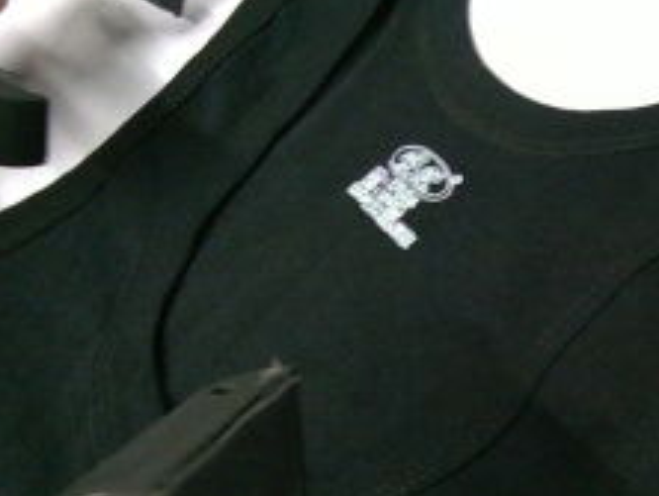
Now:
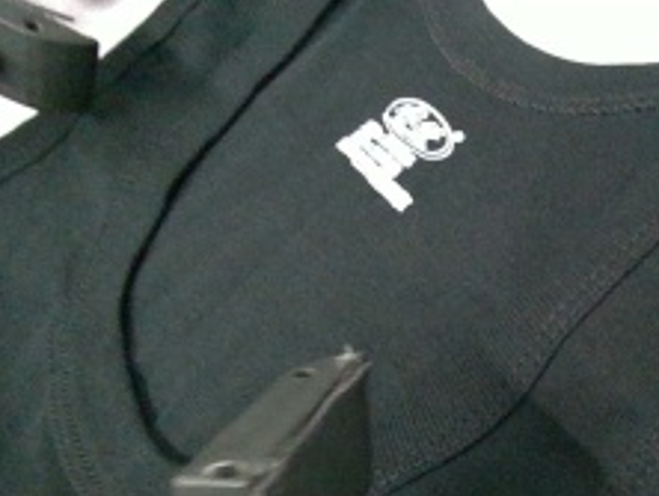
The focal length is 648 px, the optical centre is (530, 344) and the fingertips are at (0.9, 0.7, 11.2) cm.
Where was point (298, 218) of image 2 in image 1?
[313, 257]
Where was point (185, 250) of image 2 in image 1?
[212, 289]
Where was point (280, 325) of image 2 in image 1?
[299, 354]
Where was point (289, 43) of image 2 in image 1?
[304, 96]
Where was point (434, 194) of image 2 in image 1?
[436, 232]
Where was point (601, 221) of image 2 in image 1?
[584, 255]
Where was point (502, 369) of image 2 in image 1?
[497, 390]
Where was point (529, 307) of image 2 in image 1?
[522, 333]
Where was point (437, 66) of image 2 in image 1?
[437, 116]
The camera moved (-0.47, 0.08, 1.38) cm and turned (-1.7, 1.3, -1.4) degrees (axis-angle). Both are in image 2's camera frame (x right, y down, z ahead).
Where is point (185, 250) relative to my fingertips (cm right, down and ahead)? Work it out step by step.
In image 1: (212, 289)
Lens distortion: small
Corrected for the turn = (212, 289) rotated by (1.7, -1.3, 1.4) degrees = (194, 261)
Parallax in y = 261 - 250 = 11 px
Pixels from centre = 261 - 344 = -83 px
Depth = (focal length * move down - pixels from centre * move ahead) / parallax = (648 * 0.08 - (-83) * 1.38) / 11 = (51.84 - (-114.54)) / 11 = 166.38 / 11 = 15.1 cm
Right of the camera = (x - centre x) * depth / focal length = (185 - 530) * 15.1 / 648 = -8.0 cm
Down from the camera = (y - centre y) * depth / focal length = (250 - 344) * 15.1 / 648 = -2.2 cm
Offset = (right, down, depth) - fingertips = (-8.0, -2.2, 15.1) - (0.9, 0.7, 11.2) = (-8.9, -2.9, 3.9) cm
Between the fingers? no
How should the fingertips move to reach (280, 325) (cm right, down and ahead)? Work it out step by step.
In image 1: (299, 354)
Lens distortion: small
Corrected for the turn = (299, 354) rotated by (1.7, -1.3, 1.4) degrees = (282, 329)
Parallax in y = 329 - 325 = 4 px, too small to triangulate
Depth by eye ≈ 14.0 cm
Right of the camera = (x - centre x) * depth / focal length = (280 - 530) * 14.0 / 648 = -5.4 cm
Down from the camera = (y - centre y) * depth / focal length = (325 - 344) * 14.0 / 648 = -0.4 cm
Offset = (right, down, depth) - fingertips = (-5.4, -0.4, 14.0) - (0.9, 0.7, 11.2) = (-6.3, -1.1, 2.8) cm
Between the fingers? no
